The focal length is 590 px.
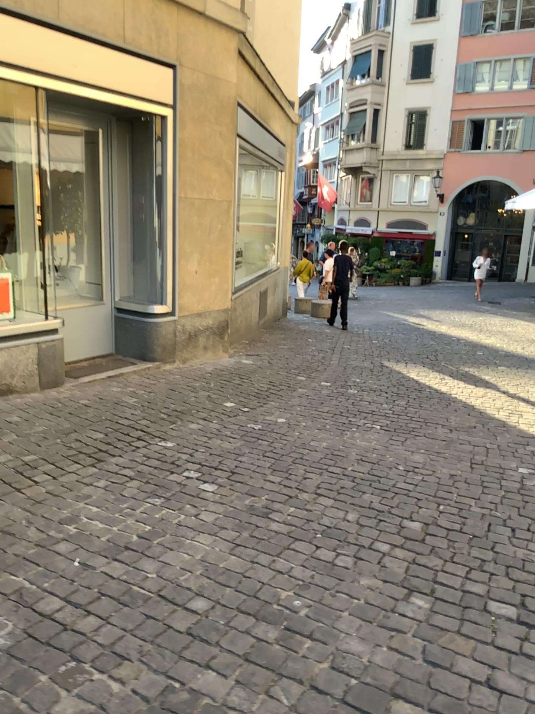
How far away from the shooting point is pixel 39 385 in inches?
189

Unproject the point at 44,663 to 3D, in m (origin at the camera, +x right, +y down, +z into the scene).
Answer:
(-0.68, 0.96, 1.81)

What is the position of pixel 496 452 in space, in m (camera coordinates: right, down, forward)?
(1.59, 0.71, 4.09)

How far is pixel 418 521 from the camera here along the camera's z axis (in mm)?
2955

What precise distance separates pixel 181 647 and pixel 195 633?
80mm

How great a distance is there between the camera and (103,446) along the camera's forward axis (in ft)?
12.0

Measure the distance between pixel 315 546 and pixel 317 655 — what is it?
712 millimetres

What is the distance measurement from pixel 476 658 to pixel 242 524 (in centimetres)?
118

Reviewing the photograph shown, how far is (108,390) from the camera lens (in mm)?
4859

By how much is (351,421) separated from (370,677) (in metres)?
2.78

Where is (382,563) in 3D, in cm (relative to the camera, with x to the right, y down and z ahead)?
(49, 91, 253)

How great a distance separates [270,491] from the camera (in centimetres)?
320

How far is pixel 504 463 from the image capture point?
153 inches

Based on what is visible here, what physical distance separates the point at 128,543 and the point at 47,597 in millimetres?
445

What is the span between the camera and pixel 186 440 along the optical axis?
3873 millimetres

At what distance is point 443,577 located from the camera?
2447 millimetres

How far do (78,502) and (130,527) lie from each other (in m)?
0.38

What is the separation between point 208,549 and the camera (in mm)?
2535
